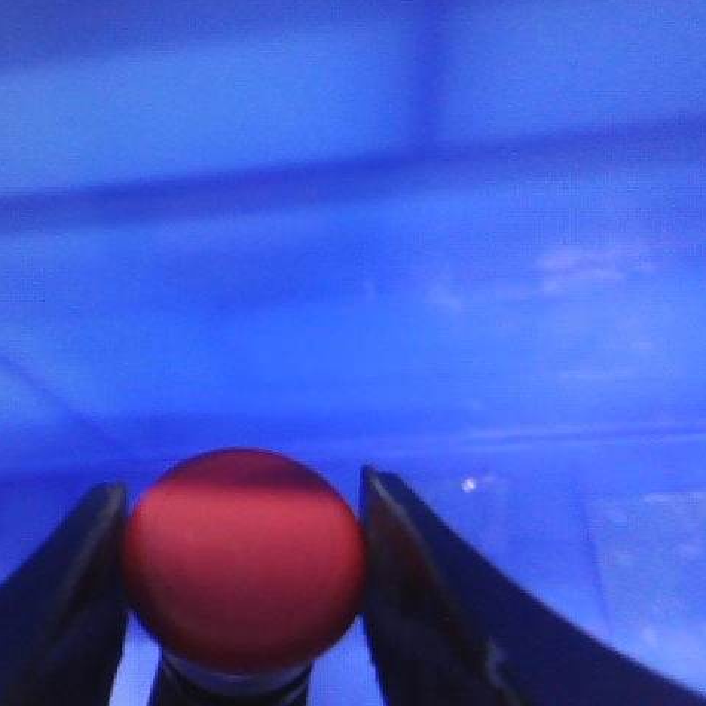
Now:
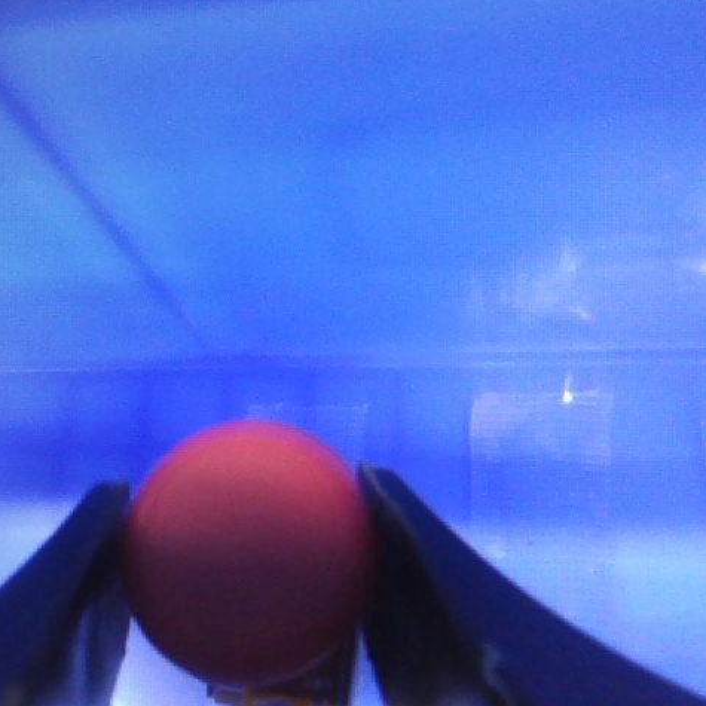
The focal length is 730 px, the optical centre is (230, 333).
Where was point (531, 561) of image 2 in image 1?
hidden
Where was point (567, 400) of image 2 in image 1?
[468, 488]
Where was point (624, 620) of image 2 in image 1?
hidden
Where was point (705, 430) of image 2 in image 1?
[593, 510]
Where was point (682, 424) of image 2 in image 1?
[573, 505]
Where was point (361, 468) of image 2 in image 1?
on the gripper
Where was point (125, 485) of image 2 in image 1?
on the gripper
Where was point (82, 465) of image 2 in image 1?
hidden
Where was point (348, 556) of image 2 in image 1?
moved
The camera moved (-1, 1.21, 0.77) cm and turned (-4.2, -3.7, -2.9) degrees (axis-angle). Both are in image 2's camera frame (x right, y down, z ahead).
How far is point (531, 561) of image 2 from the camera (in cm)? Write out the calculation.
Match in image 1: hidden, so can't triangulate
Depth by eye ≈ 15.9 cm
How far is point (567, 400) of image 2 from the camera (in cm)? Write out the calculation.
Match in image 1: (468, 488)
Lens distortion: small
Without the rotation = (468, 488) rotated by (4.2, 3.7, 2.9) degrees = (511, 449)
Disparity in x = 511 − 567 = -56 px
Pixels from centre = 511 − 230 = 281 px
Depth = (focal length × move right − pixels from centre × move ahead) ÷ disparity = (730 × (-1) − 281 × 0.77) ÷ (-56) = (-730 − 216.37) ÷ (-56) = -946.37 ÷ (-56) = 16.9 cm
